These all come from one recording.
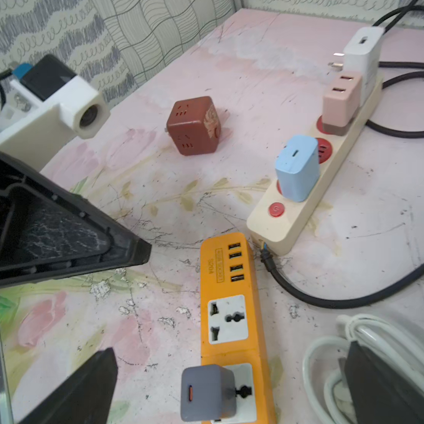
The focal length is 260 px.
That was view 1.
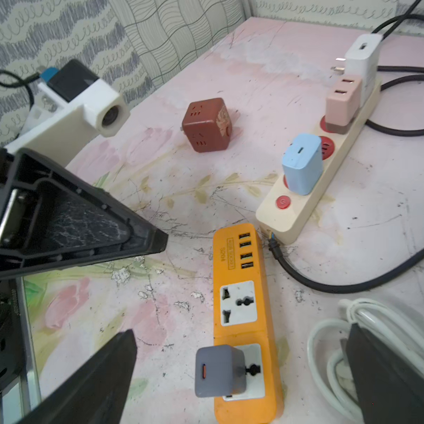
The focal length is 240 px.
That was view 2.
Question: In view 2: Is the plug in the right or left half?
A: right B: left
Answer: A

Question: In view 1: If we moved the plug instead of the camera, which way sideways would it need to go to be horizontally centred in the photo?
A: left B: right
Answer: A

